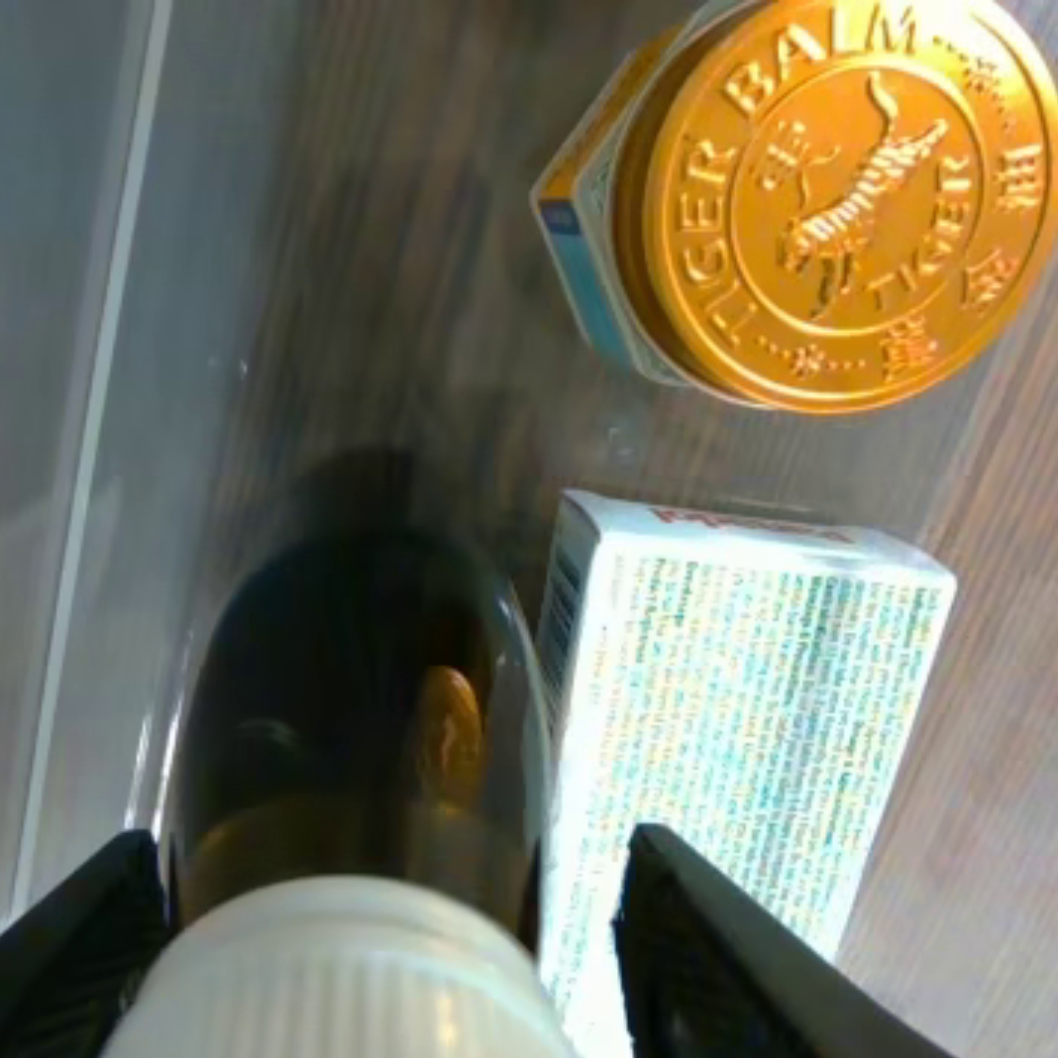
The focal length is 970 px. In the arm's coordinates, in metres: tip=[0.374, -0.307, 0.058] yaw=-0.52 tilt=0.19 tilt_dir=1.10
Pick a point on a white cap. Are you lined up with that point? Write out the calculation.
White cap: at (343, 970)
Spot straight below the gripper: (399, 637)
Gap right in the image: about -0.002 m
Gap up in the image: about 0.014 m (measured parallel to the ground, though from here the point appears below the landing spot)
Image right, in the arm's axes = (cos(yaw), sin(yaw)) = (cos(-0.52), sin(-0.52)) = (0.868, -0.497)
Image up, in the arm's axes = (-sin(yaw), cos(yaw)) = (0.497, 0.868)
Move = gap right * image right + gap up * image up = -0.002 * (0.868, -0.497) + 0.014 * (0.497, 0.868) = (0.005, 0.013) m
New position = tip + move = (0.374, -0.307) + (0.005, 0.013) = (0.379, -0.294) m
Length of the move = sqrt(0.005^2 + 0.013^2) = 0.014 m
Lined up (within 0.02 m)? 0.014 < 0.02, so yes
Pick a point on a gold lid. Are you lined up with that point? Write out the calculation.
Gold lid: at (845, 147)
Spot straight below the gripper: (399, 637)
Gap right in the image: about 0.039 m
Gap up in the image: about 0.069 m
Image right, in the arm's axes = (cos(yaw), sin(yaw)) = (cos(-0.52), sin(-0.52)) = (0.868, -0.497)
Image up, in the arm's axes = (-sin(yaw), cos(yaw)) = (0.497, 0.868)
Move = gap right * image right + gap up * image up = 0.039 * (0.868, -0.497) + 0.069 * (0.497, 0.868) = (0.068, 0.041) m
New position = tip + move = (0.374, -0.307) + (0.068, 0.041) = (0.442, -0.266) m
Length of the move = sqrt(0.068^2 + 0.041^2) = 0.079 m
Lined up (within 0.02 m)? 0.079 >= 0.02, so no
